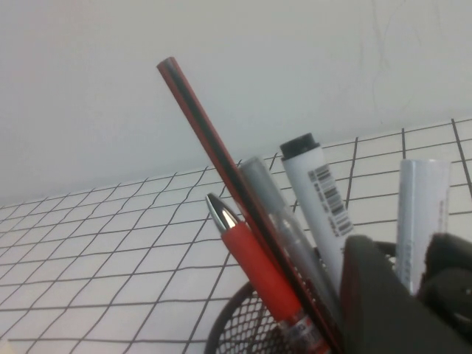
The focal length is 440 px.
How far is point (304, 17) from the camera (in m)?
0.47
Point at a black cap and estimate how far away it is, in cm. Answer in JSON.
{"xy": [302, 144], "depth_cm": 16.1}
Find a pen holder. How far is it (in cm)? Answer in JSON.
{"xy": [245, 327], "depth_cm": 17.4}
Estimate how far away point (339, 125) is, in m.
0.52
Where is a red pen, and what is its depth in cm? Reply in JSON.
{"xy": [273, 287], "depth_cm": 16.4}
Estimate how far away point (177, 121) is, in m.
0.59
